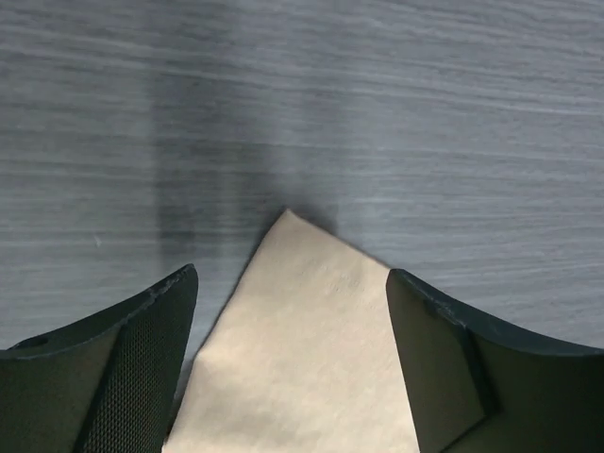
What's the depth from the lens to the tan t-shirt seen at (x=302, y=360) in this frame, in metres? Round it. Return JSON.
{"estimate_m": 0.19}
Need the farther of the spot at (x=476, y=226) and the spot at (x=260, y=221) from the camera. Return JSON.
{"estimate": "spot at (x=476, y=226)"}
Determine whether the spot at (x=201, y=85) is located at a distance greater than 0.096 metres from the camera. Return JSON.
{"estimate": true}
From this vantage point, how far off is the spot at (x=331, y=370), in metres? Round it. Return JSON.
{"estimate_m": 0.20}
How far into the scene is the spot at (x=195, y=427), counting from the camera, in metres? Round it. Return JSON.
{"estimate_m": 0.19}
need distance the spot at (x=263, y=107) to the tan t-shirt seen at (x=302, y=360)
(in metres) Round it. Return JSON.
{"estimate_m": 0.12}
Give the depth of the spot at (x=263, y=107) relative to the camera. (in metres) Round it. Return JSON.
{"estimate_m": 0.15}
